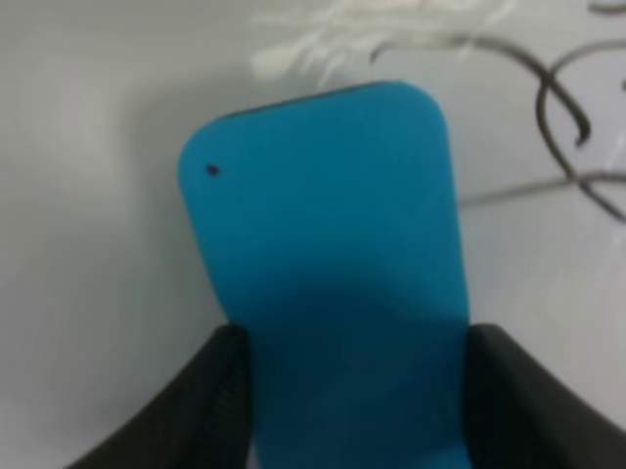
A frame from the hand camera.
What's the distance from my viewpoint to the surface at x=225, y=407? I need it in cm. 10.0
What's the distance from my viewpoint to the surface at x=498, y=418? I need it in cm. 10.1
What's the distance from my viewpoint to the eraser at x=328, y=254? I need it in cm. 11.6
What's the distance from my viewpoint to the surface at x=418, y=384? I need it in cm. 11.7
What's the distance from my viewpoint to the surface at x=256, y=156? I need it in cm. 11.3
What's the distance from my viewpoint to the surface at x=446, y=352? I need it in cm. 11.6
